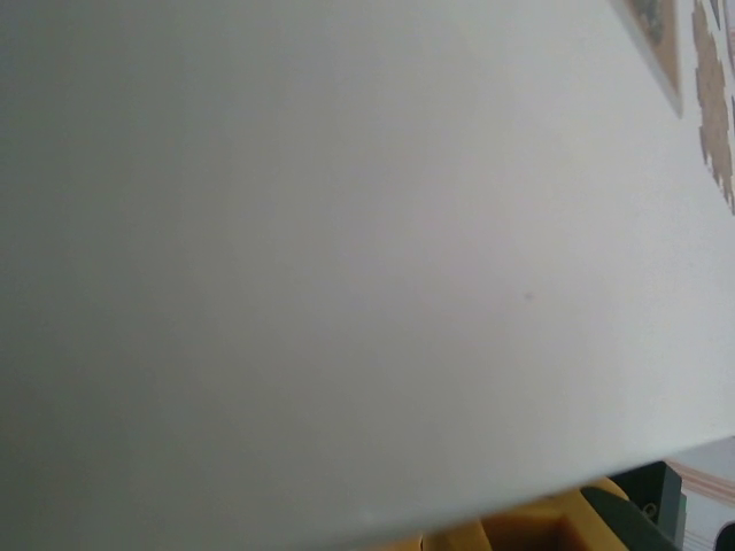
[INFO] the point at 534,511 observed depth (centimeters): 5.8
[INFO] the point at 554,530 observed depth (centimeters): 5.4
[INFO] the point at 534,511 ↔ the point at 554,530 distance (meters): 0.004
